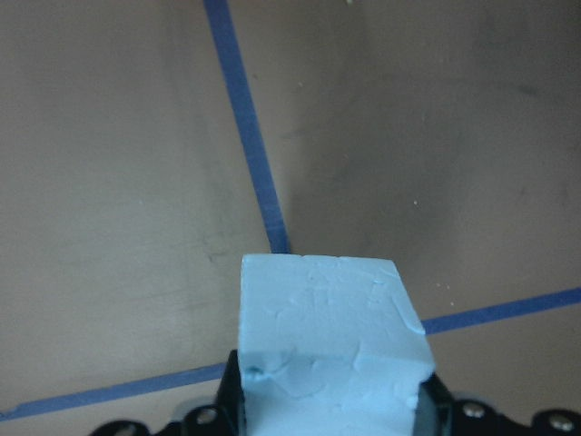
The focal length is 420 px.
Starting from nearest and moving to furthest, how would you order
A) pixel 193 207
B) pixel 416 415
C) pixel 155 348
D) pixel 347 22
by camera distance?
pixel 416 415 → pixel 347 22 → pixel 193 207 → pixel 155 348

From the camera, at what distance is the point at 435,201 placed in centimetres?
21.2

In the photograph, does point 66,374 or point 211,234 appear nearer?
point 211,234

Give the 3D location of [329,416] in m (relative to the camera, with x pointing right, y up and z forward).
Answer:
(0.010, -0.061, 0.126)

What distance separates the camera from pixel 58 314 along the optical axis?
22.7 centimetres

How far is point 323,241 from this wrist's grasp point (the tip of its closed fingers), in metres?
0.074

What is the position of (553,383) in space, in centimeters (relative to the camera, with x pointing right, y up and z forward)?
(15.5, -10.2, 25.1)

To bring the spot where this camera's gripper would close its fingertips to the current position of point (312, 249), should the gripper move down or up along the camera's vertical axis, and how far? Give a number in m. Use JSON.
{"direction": "up", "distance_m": 0.042}

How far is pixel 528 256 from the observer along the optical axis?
8.79 inches

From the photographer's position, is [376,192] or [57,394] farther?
[57,394]

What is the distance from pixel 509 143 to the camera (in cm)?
20.3

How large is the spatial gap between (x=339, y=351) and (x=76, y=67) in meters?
0.166

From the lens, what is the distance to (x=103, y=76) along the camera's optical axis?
0.188 metres

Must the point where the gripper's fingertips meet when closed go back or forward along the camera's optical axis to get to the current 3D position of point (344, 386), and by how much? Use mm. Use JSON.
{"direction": "back", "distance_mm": 36}

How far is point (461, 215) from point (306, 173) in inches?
3.26

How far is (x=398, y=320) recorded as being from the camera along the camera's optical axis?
13.6 centimetres

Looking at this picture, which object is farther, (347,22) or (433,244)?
(433,244)

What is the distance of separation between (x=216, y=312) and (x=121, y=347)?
5.8 cm

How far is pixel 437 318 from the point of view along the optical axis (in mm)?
234

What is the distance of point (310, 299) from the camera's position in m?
0.141

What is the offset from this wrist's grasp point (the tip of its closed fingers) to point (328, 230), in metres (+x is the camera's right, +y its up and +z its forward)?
(0.006, 0.052, 0.056)

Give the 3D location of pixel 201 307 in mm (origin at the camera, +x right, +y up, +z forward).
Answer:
(-51, -50, 228)

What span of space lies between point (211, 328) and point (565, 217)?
0.196 metres

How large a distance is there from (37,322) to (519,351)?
0.272 meters

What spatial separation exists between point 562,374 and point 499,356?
0.043 metres

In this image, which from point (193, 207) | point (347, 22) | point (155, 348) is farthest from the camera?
point (155, 348)

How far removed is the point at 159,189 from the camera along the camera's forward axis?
20.6 cm
